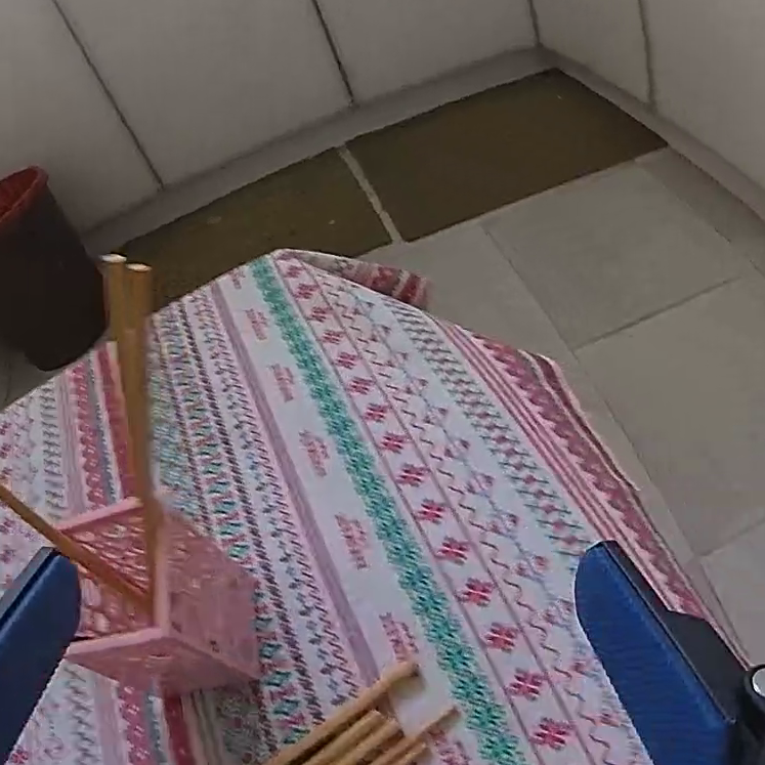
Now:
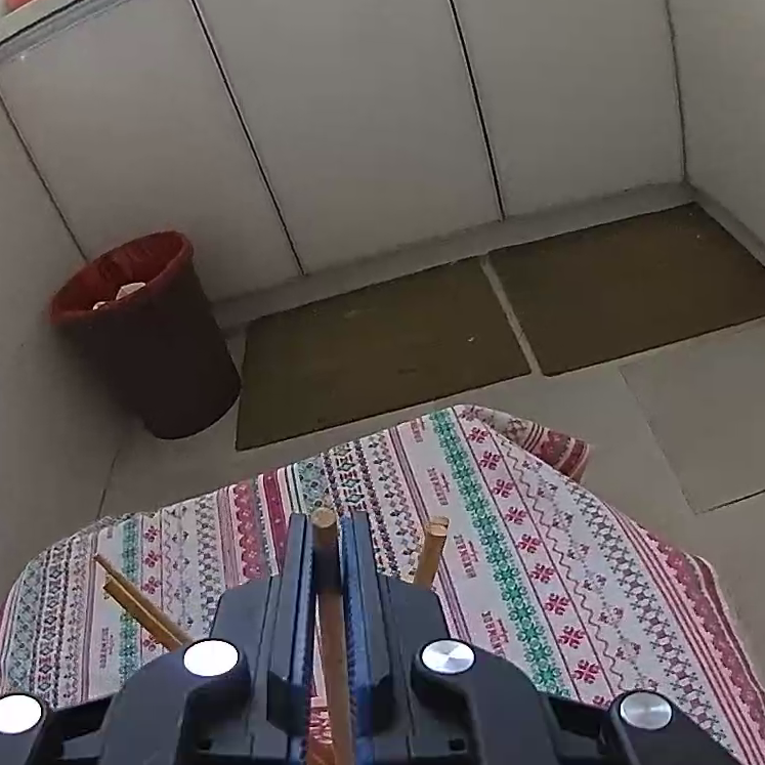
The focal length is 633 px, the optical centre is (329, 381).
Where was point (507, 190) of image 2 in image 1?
[355, 78]
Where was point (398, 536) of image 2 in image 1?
[218, 375]
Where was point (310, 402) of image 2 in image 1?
hidden
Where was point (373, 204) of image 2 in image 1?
[222, 109]
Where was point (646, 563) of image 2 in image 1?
[471, 361]
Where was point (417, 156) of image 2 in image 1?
[258, 55]
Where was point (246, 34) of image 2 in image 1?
out of view
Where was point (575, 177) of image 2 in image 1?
[422, 55]
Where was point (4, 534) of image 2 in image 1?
out of view
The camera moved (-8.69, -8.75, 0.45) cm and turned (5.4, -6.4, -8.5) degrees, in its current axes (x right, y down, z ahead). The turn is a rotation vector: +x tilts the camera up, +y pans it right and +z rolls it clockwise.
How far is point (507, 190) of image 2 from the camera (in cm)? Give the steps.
Match in image 1: (355, 78)
Lens distortion: too large to triangulate
Depth ≈ 111.2 cm
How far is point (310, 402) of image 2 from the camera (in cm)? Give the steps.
Match in image 1: hidden, so can't triangulate
Depth ≈ 106.3 cm
